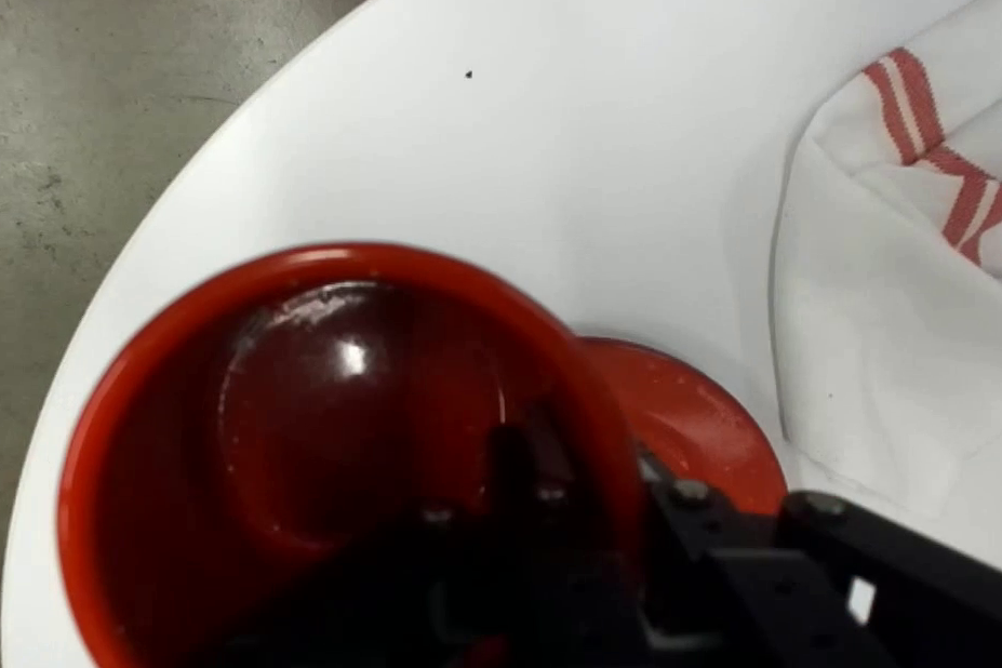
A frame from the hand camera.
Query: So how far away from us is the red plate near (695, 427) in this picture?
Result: 40.8 centimeters
